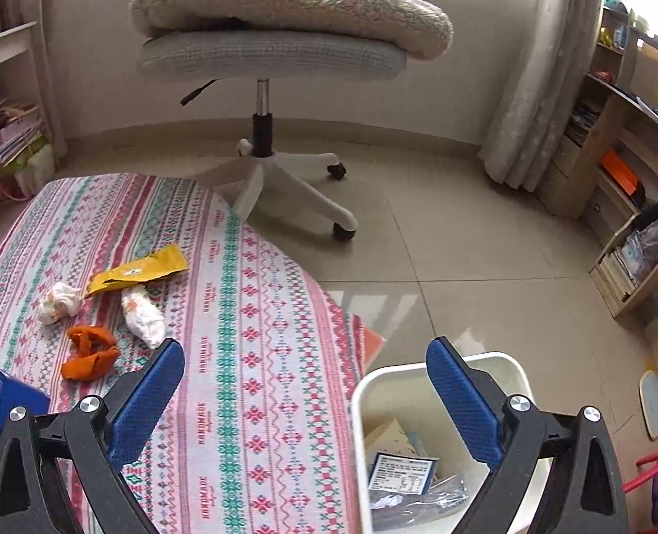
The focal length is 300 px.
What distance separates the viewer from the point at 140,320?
25.4 centimetres

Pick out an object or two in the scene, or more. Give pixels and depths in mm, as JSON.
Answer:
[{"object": "office chair", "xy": [268, 59], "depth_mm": 342}, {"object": "wrapper", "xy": [137, 272], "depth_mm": 308}, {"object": "white bin", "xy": [404, 379], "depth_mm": 295}]

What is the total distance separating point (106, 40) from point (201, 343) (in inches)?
49.77

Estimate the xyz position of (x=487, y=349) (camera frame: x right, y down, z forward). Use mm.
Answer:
(386, 199, 633)

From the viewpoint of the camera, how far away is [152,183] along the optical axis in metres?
0.446

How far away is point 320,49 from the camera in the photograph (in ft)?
1.163

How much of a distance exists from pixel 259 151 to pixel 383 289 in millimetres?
468

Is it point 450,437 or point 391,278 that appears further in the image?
point 391,278

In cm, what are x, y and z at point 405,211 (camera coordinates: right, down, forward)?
(24.6, -17.7, 93.1)

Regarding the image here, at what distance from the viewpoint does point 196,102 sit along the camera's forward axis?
38.79 inches

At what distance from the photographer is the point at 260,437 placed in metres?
0.230

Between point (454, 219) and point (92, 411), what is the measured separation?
1.040 meters

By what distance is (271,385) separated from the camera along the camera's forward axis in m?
0.265

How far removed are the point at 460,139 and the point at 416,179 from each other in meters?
0.430

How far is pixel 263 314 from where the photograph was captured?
31.5 cm

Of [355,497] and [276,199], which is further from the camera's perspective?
[276,199]

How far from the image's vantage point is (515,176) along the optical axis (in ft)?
3.558

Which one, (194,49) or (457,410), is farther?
(194,49)
